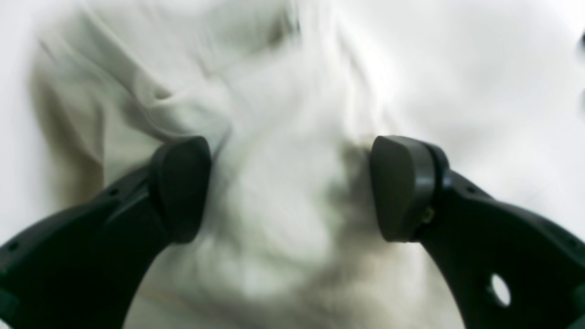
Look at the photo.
How far is the spot at (x=539, y=117) from me, looking through this camera?
I'd say 141 millimeters.
How far is the spot at (x=424, y=175) from me, looking through this camera?
I'd say 72 millimeters.
How far is the spot at (x=547, y=94) from me, looking through this camera?
I'd say 143 millimeters.
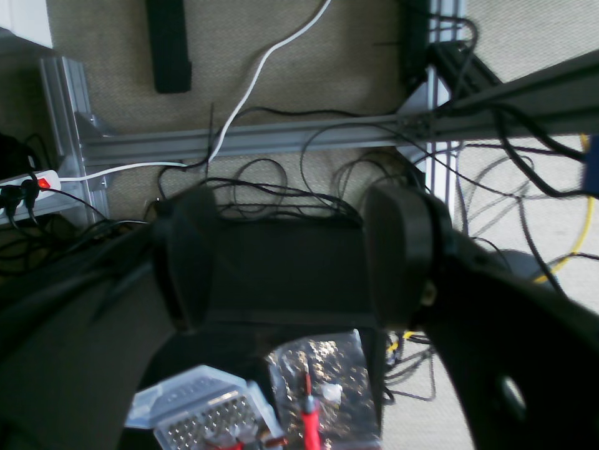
How far is the spot at (x=377, y=100) from me, looking through this camera?
I'd say 740 millimeters.
How far is the spot at (x=24, y=99) from me, looking through this camera?
I'd say 802 millimeters.
How far is the spot at (x=425, y=148) from me, looking through this camera?
I'd say 713 millimeters.
